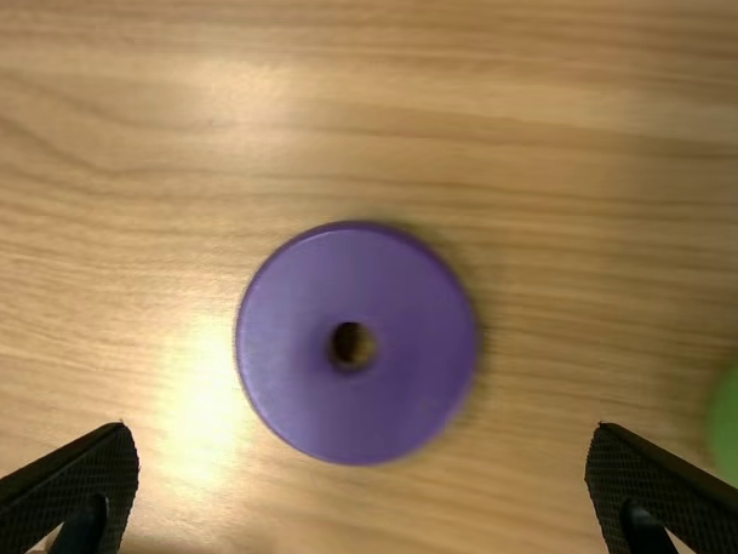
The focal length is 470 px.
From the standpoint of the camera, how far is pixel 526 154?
0.515 ft

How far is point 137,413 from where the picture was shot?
0.172 metres

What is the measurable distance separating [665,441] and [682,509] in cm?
10.4

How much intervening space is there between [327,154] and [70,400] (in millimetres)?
134

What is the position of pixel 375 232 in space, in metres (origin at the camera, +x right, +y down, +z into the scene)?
(0.002, -0.014, 0.144)

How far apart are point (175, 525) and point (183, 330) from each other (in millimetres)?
73

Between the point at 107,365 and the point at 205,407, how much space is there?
0.041 m

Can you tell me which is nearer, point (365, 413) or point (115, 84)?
point (365, 413)

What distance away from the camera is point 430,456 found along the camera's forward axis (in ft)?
0.531

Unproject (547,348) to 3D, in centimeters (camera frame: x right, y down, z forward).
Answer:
(5.9, 2.4, 15.8)

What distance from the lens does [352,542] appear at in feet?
0.542

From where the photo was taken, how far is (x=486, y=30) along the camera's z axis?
6.18 inches

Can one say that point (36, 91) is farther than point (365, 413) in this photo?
Yes

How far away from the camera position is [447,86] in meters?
0.159

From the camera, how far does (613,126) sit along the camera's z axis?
0.154 metres

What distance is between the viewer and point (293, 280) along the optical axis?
0.476 ft

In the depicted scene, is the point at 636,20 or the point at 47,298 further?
the point at 47,298

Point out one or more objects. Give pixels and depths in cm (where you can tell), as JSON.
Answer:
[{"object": "purple ring", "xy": [396, 348]}, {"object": "green curve", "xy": [736, 426], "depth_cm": 13.7}]
